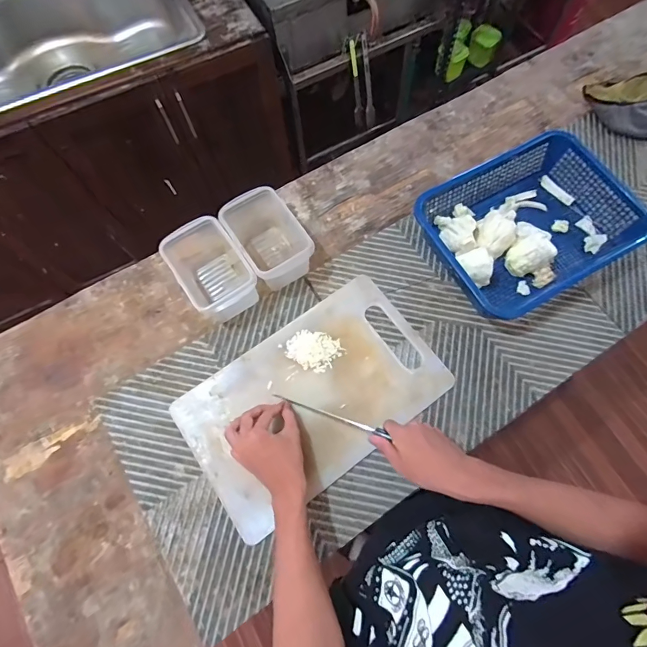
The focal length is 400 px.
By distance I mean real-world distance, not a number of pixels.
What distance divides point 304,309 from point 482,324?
31.0 cm

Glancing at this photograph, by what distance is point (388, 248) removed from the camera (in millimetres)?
731

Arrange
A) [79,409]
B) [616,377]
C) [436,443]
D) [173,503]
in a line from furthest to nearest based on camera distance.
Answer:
[616,377] > [79,409] > [173,503] > [436,443]

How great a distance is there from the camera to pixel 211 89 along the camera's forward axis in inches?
44.72

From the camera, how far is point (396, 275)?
710mm

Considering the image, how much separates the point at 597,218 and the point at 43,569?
41.65 inches

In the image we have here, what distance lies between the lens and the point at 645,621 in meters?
0.246

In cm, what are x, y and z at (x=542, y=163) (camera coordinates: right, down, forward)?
(41.9, -30.5, 73.0)

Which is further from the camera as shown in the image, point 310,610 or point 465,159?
point 465,159

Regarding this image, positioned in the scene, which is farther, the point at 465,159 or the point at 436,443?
the point at 465,159

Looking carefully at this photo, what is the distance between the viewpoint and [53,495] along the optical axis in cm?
63.1

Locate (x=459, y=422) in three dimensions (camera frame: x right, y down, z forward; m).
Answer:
(0.217, 0.157, 0.620)

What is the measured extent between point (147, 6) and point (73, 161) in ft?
1.884

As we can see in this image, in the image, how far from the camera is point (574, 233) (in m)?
0.705

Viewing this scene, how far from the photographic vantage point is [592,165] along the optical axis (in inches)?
25.96

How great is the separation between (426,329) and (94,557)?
1.995 feet

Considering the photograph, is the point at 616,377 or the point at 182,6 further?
the point at 616,377

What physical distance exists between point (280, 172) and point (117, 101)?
0.584 meters

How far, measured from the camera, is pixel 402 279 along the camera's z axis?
27.77 inches

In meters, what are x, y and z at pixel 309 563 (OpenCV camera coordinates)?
(-0.015, 0.281, 0.470)

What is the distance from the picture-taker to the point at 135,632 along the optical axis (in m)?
0.562

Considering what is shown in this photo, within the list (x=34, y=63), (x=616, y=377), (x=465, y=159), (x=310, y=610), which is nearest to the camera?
(x=310, y=610)

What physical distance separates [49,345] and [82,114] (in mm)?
727
